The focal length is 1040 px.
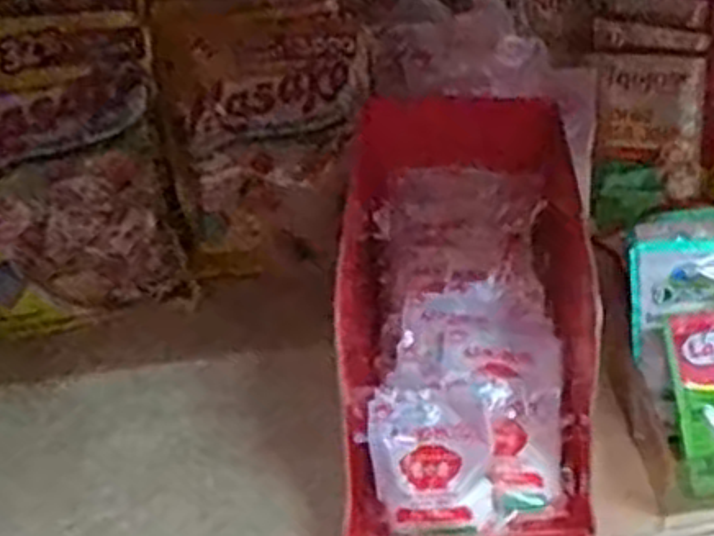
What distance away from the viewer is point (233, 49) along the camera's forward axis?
66.5 cm

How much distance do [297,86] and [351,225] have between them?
0.103m

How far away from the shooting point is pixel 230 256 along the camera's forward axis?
65.7 centimetres

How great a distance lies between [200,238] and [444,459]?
24.9cm

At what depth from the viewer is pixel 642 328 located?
53.0 centimetres

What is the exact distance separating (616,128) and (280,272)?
9.02 inches

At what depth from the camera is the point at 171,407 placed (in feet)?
1.922

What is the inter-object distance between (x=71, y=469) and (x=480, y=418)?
22.2cm

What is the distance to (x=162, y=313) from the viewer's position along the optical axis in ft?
2.125

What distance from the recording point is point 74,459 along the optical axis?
1.852 feet

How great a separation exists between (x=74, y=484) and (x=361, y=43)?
0.305 meters

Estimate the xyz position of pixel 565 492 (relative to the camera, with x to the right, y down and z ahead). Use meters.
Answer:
(0.098, 0.106, 0.474)

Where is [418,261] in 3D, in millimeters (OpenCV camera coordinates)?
(36, -2, 583)

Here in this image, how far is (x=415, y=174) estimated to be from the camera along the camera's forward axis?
0.613 m

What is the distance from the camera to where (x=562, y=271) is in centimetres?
56.9

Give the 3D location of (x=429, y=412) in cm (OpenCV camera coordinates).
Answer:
(3.4, 6.6, 47.3)

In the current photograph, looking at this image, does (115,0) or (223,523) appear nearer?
(223,523)

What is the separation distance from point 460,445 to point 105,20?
1.114 feet

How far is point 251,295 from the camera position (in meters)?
0.659
